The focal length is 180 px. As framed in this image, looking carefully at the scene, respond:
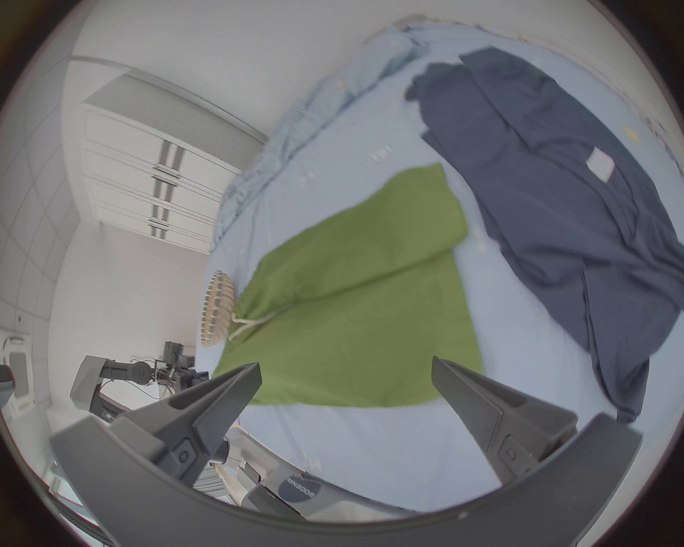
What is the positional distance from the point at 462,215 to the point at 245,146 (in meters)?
1.75

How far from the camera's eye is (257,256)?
0.55 meters

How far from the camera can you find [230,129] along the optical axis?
45.71 inches

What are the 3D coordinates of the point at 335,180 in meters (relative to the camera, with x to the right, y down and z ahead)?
(-0.013, -0.206, 0.378)

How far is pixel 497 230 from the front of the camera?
0.15m

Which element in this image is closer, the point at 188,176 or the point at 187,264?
the point at 188,176

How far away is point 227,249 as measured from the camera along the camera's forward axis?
2.829 ft

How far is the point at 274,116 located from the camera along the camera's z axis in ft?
3.98

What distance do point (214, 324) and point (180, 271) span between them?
92.60 inches

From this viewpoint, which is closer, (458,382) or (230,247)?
(458,382)

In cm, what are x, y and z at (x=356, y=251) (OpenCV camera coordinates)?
(2.1, -2.9, 24.4)

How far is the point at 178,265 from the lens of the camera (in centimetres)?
196.6

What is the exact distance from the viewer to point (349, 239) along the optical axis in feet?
0.84

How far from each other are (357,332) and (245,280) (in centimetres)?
47.3

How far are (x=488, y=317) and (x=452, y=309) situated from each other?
38mm

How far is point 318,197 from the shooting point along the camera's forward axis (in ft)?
1.31

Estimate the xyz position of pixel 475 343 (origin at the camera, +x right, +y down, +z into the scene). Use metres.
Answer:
(0.130, 0.068, 0.148)

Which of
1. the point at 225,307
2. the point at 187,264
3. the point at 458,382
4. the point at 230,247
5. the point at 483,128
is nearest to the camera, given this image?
the point at 458,382

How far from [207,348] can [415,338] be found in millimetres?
971

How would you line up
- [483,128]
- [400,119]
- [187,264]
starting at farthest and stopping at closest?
[187,264] → [400,119] → [483,128]

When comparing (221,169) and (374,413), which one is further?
(221,169)

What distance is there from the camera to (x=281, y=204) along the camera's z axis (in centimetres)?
53.0

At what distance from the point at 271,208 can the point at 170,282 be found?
97.42 inches
